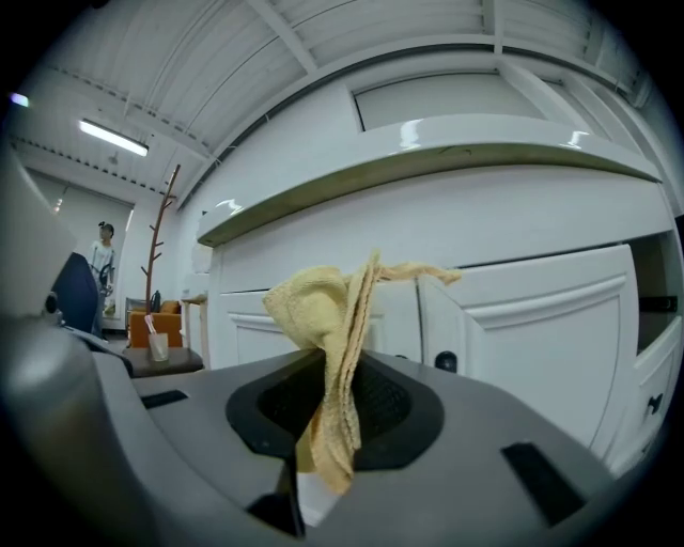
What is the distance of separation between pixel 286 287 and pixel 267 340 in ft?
0.366

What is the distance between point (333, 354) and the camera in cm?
9.3

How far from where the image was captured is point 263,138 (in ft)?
4.383

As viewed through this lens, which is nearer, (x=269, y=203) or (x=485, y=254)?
(x=485, y=254)

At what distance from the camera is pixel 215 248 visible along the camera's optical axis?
266 millimetres

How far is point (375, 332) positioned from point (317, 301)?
5.9cm

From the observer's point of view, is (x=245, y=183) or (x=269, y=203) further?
(x=245, y=183)

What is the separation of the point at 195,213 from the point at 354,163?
10.125 feet

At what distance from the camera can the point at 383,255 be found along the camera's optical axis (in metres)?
0.135

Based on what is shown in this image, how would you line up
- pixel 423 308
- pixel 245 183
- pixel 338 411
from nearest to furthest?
1. pixel 338 411
2. pixel 423 308
3. pixel 245 183

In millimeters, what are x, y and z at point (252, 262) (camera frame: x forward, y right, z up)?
(207, -122, 11)

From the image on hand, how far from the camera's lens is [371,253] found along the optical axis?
139mm

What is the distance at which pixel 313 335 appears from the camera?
10.4 centimetres

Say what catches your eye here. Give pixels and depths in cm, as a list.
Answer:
- yellow cloth (321, 321): 10.3 cm
- dark door knob (445, 362): 10.0 cm

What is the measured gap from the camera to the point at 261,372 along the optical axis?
6.3 centimetres

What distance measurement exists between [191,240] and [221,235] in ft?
7.898

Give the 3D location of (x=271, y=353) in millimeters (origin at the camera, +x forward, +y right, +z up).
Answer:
(176, -85, -102)

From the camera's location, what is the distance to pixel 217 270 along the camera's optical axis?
249 mm
